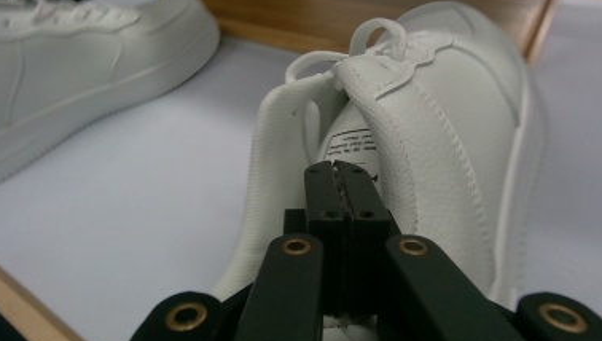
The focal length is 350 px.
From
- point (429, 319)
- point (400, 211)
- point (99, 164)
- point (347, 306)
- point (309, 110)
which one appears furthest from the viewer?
point (99, 164)

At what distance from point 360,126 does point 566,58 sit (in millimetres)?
281

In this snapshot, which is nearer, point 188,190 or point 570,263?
point 570,263

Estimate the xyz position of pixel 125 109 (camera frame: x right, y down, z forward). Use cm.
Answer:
(-16.8, -5.9, 33.0)

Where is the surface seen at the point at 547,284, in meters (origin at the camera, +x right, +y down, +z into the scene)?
(0.130, 0.060, 0.180)

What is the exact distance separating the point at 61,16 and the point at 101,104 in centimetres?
7.3

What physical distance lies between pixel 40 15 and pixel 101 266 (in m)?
0.196

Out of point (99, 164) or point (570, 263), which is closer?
point (570, 263)

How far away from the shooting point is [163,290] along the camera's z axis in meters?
0.204

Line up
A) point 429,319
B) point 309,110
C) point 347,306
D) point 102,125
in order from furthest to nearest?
point 102,125 > point 309,110 > point 347,306 > point 429,319

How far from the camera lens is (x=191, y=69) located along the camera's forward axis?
34.4 centimetres

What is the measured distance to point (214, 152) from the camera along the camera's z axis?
0.276 metres

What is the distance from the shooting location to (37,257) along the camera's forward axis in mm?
231

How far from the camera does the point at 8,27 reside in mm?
245

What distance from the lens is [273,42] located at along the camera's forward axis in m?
0.369

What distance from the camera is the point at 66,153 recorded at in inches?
11.71

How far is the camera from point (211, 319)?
0.056m

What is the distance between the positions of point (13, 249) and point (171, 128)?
140 millimetres

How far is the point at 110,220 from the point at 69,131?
0.386 feet

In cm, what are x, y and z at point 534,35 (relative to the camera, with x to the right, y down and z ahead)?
(21.7, -12.5, 31.7)

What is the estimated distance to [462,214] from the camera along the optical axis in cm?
11.1

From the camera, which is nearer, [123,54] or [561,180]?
[561,180]

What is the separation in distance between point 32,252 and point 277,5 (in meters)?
0.365
